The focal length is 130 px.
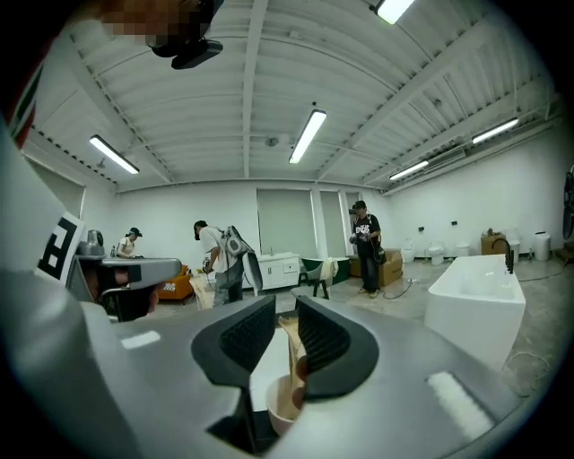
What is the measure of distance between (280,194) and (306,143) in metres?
1.77

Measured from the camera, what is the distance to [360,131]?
1.86 m

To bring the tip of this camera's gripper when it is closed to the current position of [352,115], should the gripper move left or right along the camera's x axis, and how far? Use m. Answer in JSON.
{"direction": "right", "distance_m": 1.009}

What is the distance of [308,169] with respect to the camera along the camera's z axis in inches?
130.84

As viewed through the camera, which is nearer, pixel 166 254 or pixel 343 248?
pixel 166 254

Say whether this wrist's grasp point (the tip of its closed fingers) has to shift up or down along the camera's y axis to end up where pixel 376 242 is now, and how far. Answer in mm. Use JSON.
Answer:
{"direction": "down", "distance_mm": 145}

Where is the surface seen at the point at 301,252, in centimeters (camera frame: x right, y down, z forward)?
(39.6, 58.8, 355.4)

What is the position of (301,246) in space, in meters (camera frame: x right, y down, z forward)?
(0.396, 0.445, 3.568)

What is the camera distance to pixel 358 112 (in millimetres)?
1523

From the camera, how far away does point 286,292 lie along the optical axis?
263.3cm

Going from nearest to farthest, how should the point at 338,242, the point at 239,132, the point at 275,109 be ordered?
the point at 275,109
the point at 239,132
the point at 338,242

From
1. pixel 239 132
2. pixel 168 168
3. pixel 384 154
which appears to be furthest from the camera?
pixel 384 154

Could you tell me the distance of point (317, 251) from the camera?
3659 mm

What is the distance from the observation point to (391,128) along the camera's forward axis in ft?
5.73

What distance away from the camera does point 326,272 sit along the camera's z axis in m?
1.60

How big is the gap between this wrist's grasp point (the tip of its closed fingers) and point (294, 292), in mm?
1665

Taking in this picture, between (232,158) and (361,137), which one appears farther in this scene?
(232,158)

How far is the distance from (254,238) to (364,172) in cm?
365.3

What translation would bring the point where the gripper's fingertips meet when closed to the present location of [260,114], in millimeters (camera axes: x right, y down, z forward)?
(-367, -1702, 1450)

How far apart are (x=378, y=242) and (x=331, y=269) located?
3.506 ft

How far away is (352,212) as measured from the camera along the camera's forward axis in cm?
407.8

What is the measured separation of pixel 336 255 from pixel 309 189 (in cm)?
208.2

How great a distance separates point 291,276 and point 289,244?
36.21 inches

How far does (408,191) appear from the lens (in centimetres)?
351.0

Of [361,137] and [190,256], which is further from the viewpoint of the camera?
[190,256]

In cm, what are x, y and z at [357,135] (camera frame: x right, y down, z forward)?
(125.8, -169.1, 196.8)

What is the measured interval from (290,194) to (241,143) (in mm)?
1835
